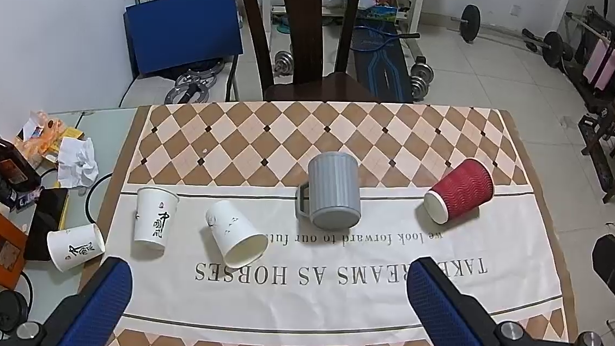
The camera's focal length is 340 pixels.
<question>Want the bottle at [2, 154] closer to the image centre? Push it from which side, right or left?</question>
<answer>left</answer>
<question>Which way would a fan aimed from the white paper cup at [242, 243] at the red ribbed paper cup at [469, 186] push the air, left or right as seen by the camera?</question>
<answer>right</answer>
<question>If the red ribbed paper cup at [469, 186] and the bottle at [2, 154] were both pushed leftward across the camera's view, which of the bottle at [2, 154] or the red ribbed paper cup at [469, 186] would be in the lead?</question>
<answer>the bottle</answer>
